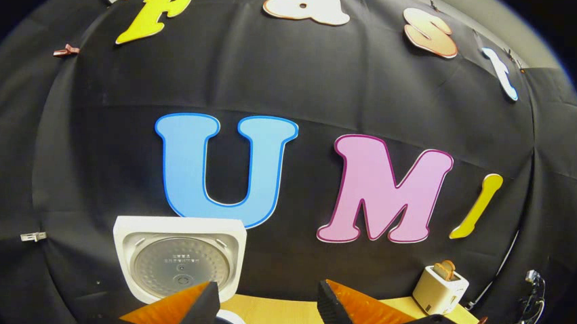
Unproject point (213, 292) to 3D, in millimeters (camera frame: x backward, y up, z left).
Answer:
(-115, -100, 50)

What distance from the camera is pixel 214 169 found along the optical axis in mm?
465

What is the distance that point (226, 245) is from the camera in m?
0.346

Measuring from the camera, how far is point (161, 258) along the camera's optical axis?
292mm

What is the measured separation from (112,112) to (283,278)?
71.6 centimetres

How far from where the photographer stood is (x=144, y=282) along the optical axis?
0.280m

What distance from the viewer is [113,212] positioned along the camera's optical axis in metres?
0.468

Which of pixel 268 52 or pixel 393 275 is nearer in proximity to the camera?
pixel 268 52

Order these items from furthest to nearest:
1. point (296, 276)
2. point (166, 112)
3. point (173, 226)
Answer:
point (296, 276)
point (166, 112)
point (173, 226)

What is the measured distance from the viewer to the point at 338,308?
91 mm

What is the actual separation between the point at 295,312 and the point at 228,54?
834 mm

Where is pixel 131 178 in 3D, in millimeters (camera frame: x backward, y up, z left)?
(-457, -37, 406)

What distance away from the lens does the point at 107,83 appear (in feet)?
1.357

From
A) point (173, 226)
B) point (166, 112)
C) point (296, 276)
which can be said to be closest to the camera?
point (173, 226)

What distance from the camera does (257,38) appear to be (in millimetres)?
440

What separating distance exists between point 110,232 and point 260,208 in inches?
20.03

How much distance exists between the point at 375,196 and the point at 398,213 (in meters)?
0.098

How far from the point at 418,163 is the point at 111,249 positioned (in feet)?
3.158

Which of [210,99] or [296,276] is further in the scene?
[296,276]

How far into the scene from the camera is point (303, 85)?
1.490 feet

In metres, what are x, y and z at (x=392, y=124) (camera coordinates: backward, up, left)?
(-0.473, 0.108, -0.251)

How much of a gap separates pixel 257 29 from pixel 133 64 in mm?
339

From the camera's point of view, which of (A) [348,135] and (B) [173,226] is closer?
(B) [173,226]
